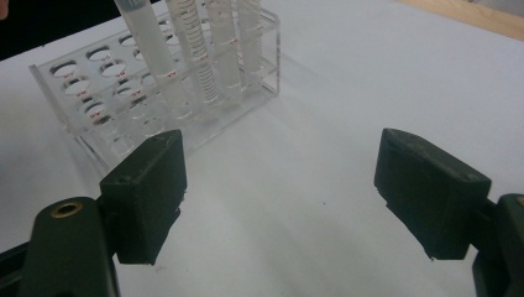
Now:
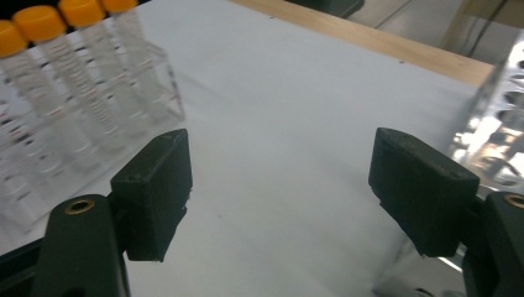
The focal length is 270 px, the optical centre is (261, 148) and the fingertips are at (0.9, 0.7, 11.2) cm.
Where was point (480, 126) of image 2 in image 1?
out of view
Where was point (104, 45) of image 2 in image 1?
[224, 5]
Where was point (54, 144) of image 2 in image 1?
[160, 109]
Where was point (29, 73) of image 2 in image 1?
[148, 31]
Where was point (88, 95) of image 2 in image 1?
[199, 60]
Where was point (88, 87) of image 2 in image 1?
[201, 50]
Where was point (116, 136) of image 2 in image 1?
[215, 107]
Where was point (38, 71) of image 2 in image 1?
[161, 28]
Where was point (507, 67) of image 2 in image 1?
out of view
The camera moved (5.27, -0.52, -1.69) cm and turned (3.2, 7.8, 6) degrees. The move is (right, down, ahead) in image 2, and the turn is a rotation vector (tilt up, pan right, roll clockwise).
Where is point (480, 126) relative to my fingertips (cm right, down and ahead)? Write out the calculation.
Same point in image 1: out of view, so can't triangulate
Depth by eye ~ 15.8 cm
Right of the camera ~ 13.0 cm
Down from the camera ~ -1.3 cm
Offset = (right, down, depth) - fingertips = (13.0, -1.3, 15.8) - (0.9, 0.7, 11.2) = (12.1, -2.0, 4.6) cm
Is that point where the fingertips would close? no
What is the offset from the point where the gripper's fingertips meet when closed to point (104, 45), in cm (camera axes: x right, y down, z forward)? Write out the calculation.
Same point in image 1: (224, 5)
Lens distortion: small
Without the rotation = (224, 5) rotated by (-3.2, -7.8, -6) degrees = (173, 26)
Parallax in x = 173 - 104 = 69 px
Pixels from centre = 173 - 261 = -88 px
Depth = (focal length * move right - pixels from centre * move ahead) / parallax = (270 * 5.27 - (-88) * (-1.69)) / 69 = (1422.9 - 148.72) / 69 = 1274.18 / 69 = 18.5 cm
Right of the camera = (x - centre x) * depth / focal length = (104 - 261) * 18.5 / 270 = -10.8 cm
Down from the camera = (y - centre y) * depth / focal length = (45 - 148) * 18.5 / 270 = -7.1 cm
Offset = (right, down, depth) - fingertips = (-10.8, -7.1, 18.5) - (0.9, 0.7, 11.2) = (-11.7, -7.8, 7.3) cm
Is that point where the fingertips would close? no
